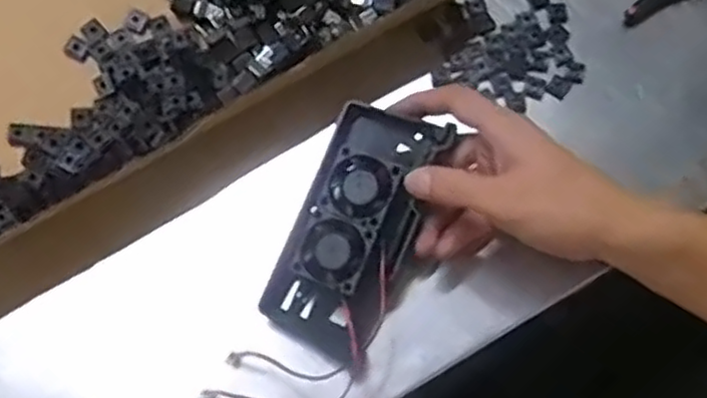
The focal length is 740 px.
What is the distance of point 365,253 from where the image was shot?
419 millimetres

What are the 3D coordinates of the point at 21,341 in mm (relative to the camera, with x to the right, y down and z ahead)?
(-199, 86, 444)

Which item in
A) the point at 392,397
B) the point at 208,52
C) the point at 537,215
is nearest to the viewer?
the point at 537,215

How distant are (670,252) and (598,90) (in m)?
0.13

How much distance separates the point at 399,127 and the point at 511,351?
9.20 inches

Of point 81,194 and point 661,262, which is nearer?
point 661,262

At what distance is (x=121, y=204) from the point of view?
0.47 meters

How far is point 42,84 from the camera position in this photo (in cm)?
47.9

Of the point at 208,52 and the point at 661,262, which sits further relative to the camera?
the point at 208,52

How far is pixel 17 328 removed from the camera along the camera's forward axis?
1.468ft

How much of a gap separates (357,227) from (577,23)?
0.702ft

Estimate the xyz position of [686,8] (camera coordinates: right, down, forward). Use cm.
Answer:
(21.9, -12.5, 49.0)

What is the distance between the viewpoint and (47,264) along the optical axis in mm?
473

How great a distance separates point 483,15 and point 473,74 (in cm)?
4.6

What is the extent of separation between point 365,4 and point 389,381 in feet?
0.78

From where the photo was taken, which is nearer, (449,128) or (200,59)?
(449,128)

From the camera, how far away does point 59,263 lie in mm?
476

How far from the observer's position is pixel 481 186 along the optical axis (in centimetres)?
40.4

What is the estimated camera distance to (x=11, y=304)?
47.6cm

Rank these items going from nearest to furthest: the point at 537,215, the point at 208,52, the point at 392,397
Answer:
the point at 537,215
the point at 392,397
the point at 208,52

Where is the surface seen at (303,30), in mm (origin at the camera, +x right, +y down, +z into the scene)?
(-31, -106, 471)

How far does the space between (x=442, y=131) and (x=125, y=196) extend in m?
0.20

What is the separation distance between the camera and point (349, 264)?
0.42 metres
